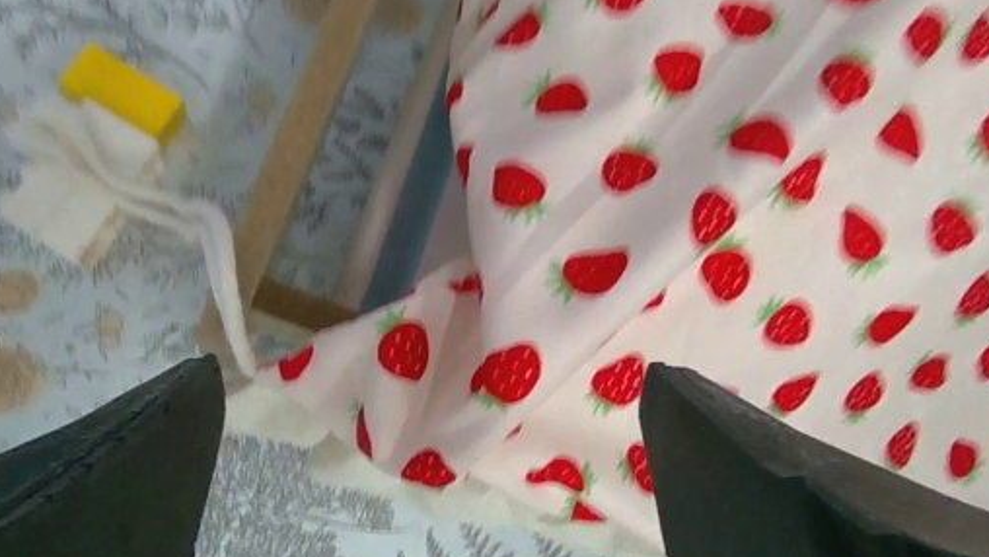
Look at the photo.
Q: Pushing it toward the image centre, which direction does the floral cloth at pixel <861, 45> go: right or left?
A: Left
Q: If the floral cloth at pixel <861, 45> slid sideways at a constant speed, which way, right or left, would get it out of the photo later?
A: Left
